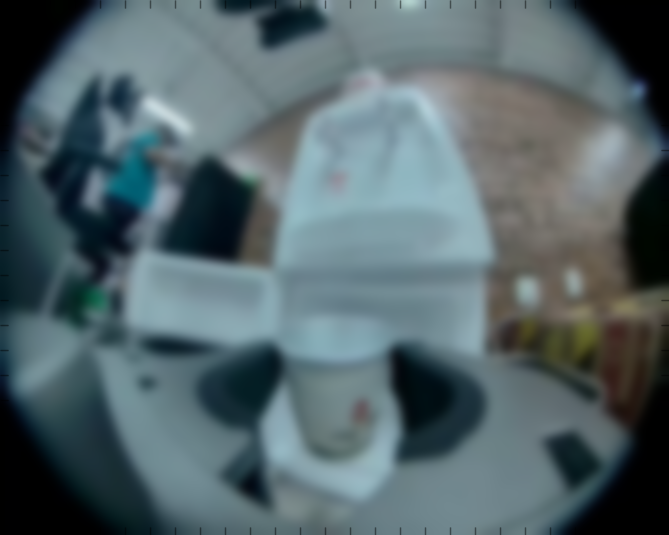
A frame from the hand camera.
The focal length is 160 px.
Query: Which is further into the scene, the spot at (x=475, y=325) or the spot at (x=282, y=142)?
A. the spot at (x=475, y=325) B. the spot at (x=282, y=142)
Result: B. the spot at (x=282, y=142)
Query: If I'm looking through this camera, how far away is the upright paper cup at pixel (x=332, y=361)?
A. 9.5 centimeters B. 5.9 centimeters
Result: B. 5.9 centimeters
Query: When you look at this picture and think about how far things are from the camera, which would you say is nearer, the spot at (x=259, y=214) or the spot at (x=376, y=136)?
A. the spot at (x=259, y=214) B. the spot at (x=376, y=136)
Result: B. the spot at (x=376, y=136)
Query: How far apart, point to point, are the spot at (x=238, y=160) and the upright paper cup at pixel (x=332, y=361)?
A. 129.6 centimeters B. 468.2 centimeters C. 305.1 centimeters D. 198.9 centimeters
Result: D. 198.9 centimeters
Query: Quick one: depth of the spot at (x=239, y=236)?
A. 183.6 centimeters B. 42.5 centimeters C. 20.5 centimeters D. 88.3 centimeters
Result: D. 88.3 centimeters
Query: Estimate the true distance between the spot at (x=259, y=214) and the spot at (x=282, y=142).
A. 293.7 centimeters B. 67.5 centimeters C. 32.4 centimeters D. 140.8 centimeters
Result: B. 67.5 centimeters
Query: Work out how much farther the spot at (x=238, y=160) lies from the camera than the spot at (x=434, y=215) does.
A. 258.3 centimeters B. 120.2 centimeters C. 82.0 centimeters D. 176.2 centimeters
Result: B. 120.2 centimeters
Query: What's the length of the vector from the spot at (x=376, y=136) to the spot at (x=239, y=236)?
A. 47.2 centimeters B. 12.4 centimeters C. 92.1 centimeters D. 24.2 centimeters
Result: C. 92.1 centimeters
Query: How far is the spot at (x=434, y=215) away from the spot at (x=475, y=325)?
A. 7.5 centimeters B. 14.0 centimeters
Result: B. 14.0 centimeters
